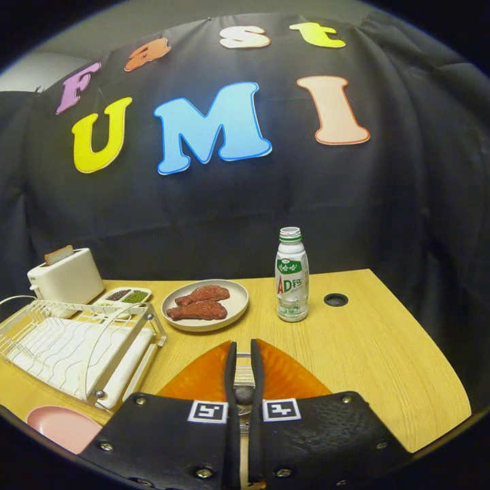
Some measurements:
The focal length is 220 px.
Please work out how wide the small drink bottle at (292, 275) is. Give it in centimetres. Number only. -> 5.9
Okay, the small drink bottle at (292, 275) versus the white toaster at (66, 275): which one's closer to the camera? -> small drink bottle
distance the small drink bottle at (292, 275) and the white toaster at (66, 275)
Give it in centimetres. Number only. -> 56.5
